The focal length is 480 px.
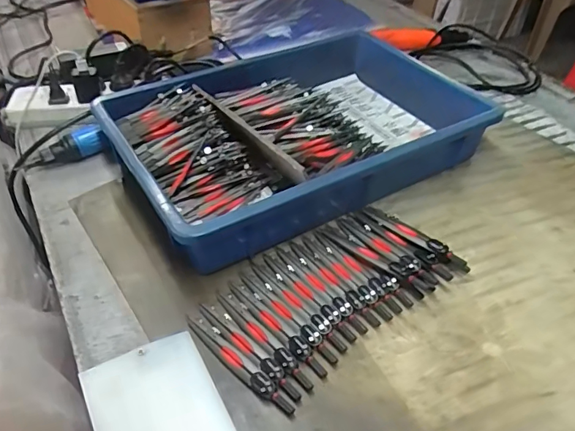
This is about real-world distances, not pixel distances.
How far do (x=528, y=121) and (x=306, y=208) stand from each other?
0.41 meters

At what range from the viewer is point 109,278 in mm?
472

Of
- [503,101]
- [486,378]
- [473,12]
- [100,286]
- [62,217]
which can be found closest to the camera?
[486,378]

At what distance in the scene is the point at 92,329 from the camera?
0.42 m

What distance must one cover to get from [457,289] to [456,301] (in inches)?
0.56

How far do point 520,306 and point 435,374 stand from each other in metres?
0.12

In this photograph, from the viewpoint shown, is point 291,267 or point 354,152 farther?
point 354,152

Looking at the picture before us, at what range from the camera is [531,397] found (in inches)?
15.29

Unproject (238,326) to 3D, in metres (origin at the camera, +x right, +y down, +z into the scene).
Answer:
(-0.044, 0.098, 0.423)

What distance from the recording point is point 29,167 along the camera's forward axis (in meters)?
0.60

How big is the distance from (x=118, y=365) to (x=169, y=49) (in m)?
0.57

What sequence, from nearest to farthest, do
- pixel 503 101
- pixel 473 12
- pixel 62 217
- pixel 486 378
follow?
pixel 486 378 → pixel 62 217 → pixel 503 101 → pixel 473 12

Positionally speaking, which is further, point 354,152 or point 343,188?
point 354,152

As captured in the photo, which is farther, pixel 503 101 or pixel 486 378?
pixel 503 101

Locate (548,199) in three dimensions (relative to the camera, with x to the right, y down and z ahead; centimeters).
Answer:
(31.1, -1.9, 56.7)

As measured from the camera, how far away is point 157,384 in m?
0.38

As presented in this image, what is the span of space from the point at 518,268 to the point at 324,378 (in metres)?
0.25

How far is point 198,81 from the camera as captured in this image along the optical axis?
0.61m

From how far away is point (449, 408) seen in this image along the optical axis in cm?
38.0

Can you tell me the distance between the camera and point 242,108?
0.61m

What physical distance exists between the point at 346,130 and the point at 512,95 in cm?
34.1

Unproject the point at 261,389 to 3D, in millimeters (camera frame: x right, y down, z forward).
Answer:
(-20, 137, 377)

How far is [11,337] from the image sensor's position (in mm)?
321
